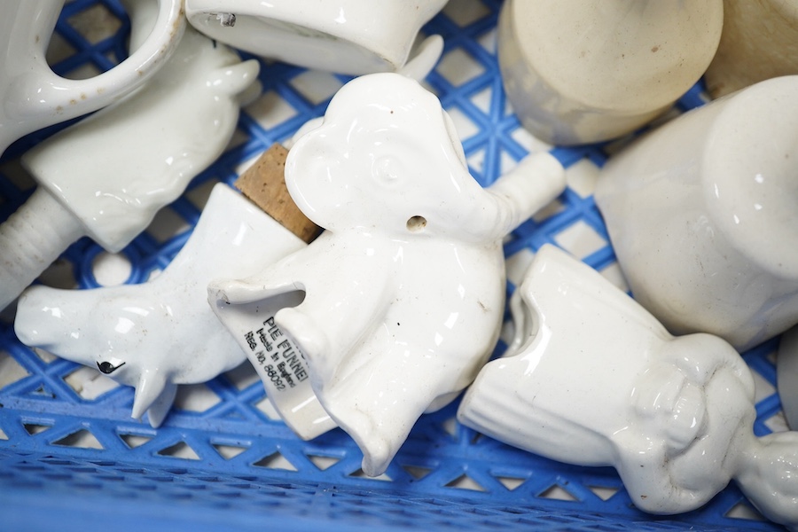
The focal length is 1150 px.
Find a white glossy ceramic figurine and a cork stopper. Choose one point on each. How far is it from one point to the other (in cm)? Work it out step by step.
White glossy ceramic figurine: at (389, 262), depth: about 25.7 cm
Cork stopper: at (276, 192), depth: about 27.5 cm
Gap across the image: about 3.2 cm
Depth gap = 27.5 - 25.7 = 1.8 cm
Distance = sqrt(gap across the image^2 + depth gap^2) = sqrt(3.2^2 + 1.8^2) = 3.7 cm
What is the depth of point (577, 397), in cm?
26.6
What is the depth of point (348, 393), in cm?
25.1
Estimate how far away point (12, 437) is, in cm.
28.8
